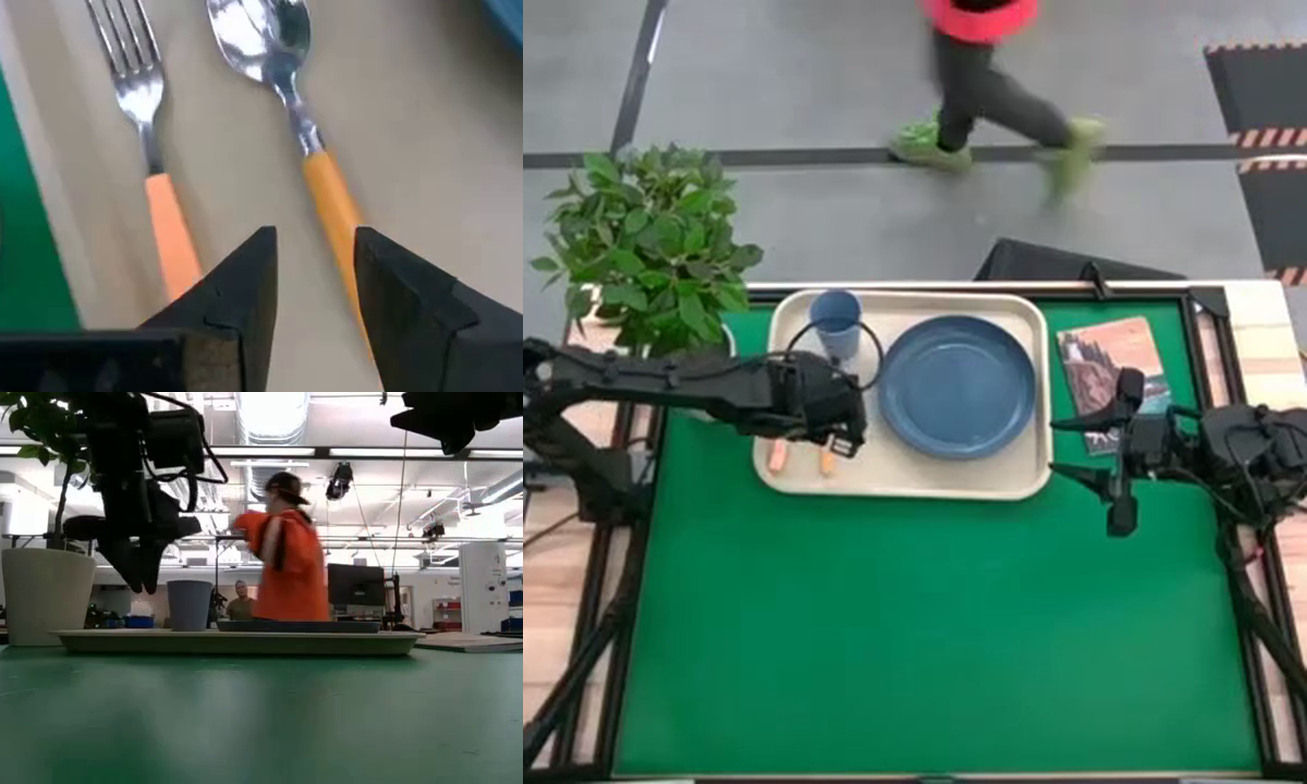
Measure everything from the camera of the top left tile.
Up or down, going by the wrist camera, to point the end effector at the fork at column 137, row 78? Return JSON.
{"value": "up"}

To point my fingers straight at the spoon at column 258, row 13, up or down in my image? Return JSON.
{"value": "up"}

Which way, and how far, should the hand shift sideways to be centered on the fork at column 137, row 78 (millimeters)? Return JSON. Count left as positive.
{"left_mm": 76}

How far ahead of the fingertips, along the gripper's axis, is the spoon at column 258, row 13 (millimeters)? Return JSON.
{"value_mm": 114}

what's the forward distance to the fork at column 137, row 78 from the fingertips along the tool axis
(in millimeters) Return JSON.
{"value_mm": 100}

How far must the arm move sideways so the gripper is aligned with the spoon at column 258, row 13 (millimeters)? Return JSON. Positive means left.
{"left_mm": 20}

